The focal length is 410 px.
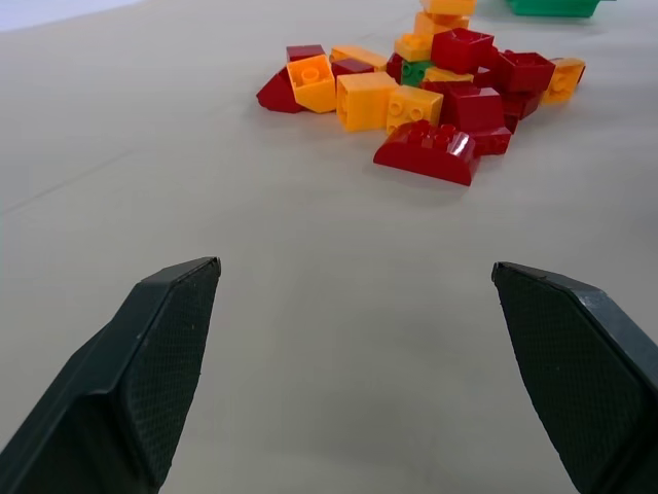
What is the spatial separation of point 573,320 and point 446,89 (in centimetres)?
22.6

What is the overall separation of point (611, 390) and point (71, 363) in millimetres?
82

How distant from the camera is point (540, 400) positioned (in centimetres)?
8.0

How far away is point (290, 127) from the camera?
0.942 feet

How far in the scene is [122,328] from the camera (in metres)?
0.065

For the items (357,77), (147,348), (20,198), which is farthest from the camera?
(357,77)

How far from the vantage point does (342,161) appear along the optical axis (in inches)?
9.93

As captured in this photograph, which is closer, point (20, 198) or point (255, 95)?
point (20, 198)

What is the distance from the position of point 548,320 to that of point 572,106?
0.990 ft

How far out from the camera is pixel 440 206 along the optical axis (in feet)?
0.710

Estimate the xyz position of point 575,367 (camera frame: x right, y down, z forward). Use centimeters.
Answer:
(4.3, 2.1, 7.0)

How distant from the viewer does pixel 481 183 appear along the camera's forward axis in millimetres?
233

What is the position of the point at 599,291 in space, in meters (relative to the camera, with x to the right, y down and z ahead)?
(0.050, 0.008, 0.074)

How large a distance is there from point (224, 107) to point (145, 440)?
0.964ft

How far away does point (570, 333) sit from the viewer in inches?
2.80

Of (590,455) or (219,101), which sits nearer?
(590,455)

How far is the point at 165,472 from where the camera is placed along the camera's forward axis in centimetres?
6.9
